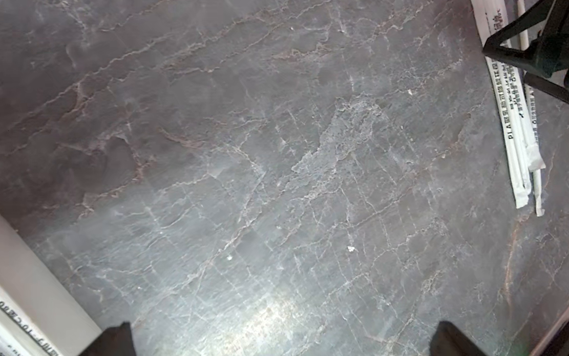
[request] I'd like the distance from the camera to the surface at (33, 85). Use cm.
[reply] approximately 17.7 cm
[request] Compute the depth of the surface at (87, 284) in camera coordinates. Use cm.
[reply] approximately 18.7 cm
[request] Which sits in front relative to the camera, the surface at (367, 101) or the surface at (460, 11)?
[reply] the surface at (367, 101)
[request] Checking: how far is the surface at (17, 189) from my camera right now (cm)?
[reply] approximately 17.3 cm
